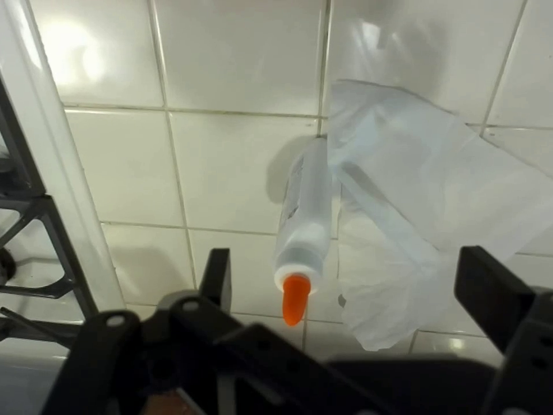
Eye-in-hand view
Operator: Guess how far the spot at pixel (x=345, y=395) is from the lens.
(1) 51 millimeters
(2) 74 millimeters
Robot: 2
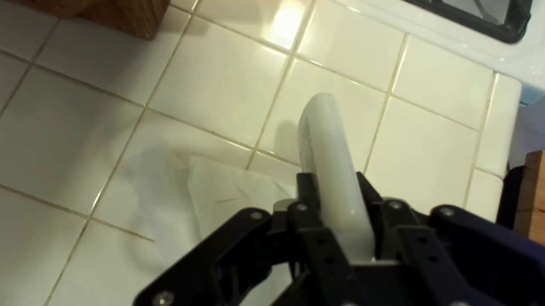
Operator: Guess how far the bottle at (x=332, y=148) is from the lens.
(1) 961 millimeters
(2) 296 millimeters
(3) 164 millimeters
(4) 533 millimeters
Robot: 3
